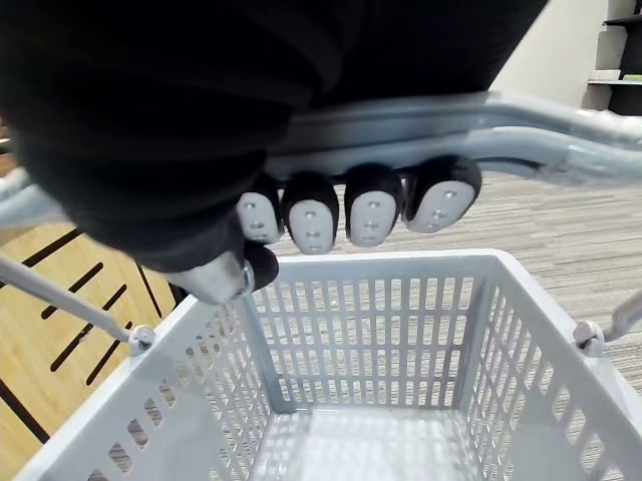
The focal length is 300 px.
Q: Of the two, pixel (326, 243) and pixel (267, 421), which is closest to the camera?
A: pixel (267, 421)
B: pixel (326, 243)
A: B
Q: I need to know which of pixel (236, 446) and pixel (94, 454) is farther from the camera.
A: pixel (94, 454)
B: pixel (236, 446)
A: B
Q: Give me the range from the camera to pixel (497, 52).
A: 62 mm
B: 134 mm
A: A
